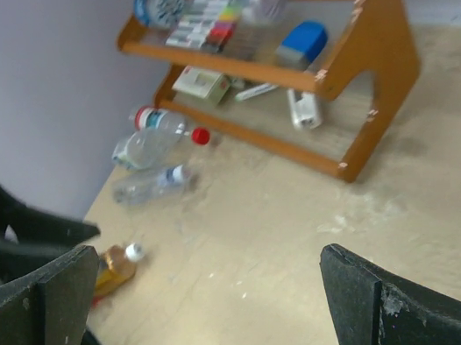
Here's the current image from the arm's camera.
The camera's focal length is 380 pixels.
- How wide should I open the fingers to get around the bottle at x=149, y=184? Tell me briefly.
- Maybe 5.8 centimetres.
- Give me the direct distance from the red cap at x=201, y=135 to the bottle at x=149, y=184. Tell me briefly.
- Estimated: 15.8 centimetres.
